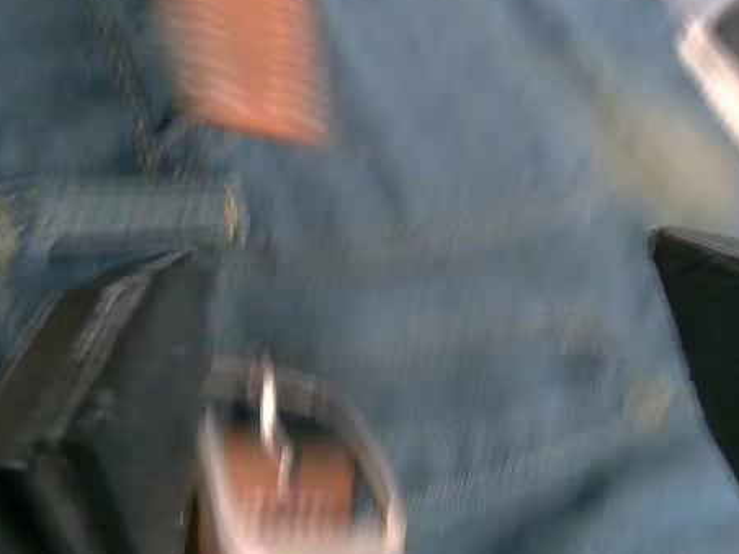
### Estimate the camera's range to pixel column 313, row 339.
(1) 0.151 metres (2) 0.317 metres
1

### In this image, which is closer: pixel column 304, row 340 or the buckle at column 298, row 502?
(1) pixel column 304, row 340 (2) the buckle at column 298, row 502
2

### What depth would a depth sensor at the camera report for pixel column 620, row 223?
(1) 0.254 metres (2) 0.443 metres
1

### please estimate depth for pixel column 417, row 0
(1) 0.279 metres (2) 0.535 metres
1

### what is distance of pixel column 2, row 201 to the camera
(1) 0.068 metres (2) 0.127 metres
2

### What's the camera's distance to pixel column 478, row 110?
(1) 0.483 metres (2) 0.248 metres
2

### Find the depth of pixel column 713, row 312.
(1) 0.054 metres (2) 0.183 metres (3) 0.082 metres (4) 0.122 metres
3

